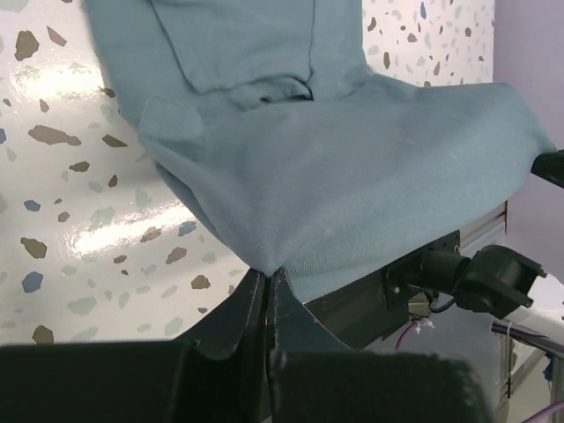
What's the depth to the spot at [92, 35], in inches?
9.8
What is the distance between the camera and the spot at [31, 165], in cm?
23.9
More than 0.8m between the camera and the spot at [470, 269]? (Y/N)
N.
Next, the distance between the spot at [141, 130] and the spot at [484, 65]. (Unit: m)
0.589
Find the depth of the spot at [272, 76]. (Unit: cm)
32.6
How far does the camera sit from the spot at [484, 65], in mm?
581
